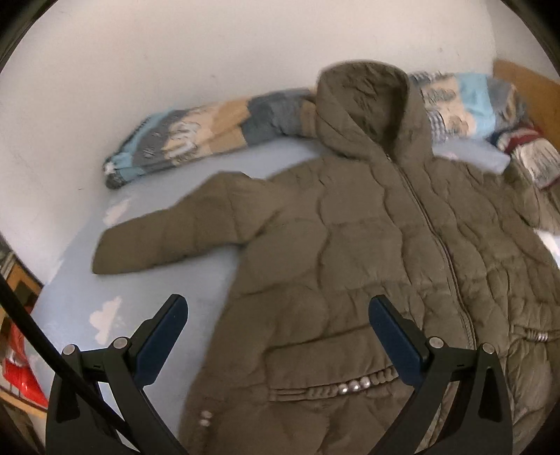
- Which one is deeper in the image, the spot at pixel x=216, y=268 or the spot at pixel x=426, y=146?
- The spot at pixel x=426, y=146.
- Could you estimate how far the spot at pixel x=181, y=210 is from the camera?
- 36.6 cm.
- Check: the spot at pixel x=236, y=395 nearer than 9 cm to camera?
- No.
